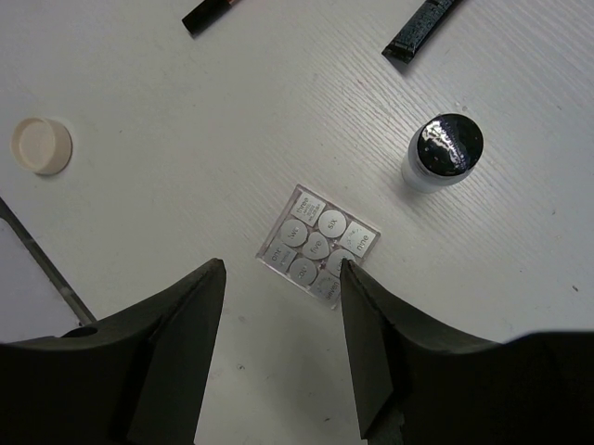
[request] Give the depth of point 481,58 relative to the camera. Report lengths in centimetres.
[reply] 24.5 centimeters
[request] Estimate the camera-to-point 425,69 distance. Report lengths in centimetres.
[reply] 25.3 centimeters
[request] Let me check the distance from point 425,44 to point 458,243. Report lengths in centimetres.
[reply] 14.2 centimeters
